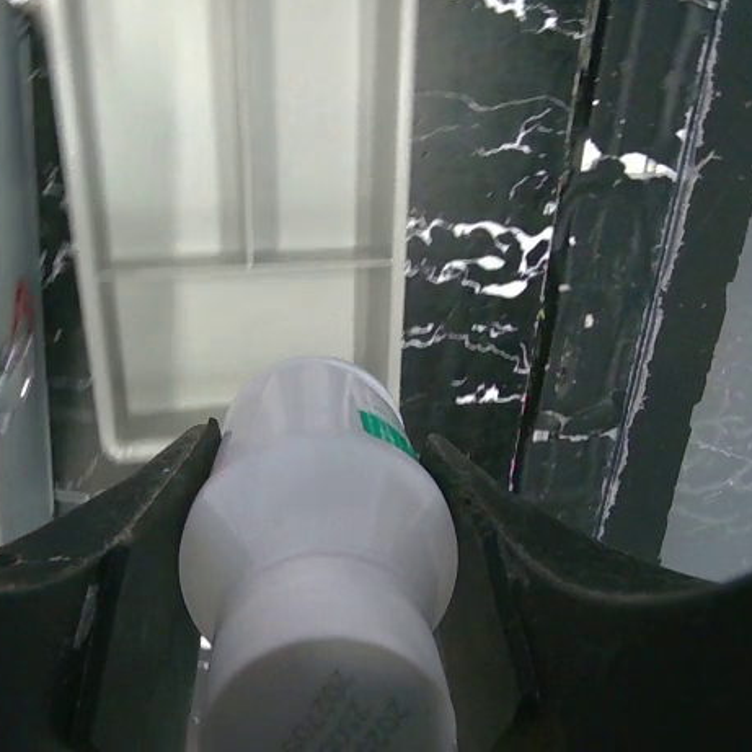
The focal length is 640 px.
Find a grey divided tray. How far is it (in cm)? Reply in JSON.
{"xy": [234, 100], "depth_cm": 28.8}
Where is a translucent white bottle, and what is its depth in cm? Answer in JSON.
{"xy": [317, 557], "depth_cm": 8.3}
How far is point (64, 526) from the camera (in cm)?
9.1
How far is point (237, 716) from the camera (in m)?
0.072
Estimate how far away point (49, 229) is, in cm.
28.9
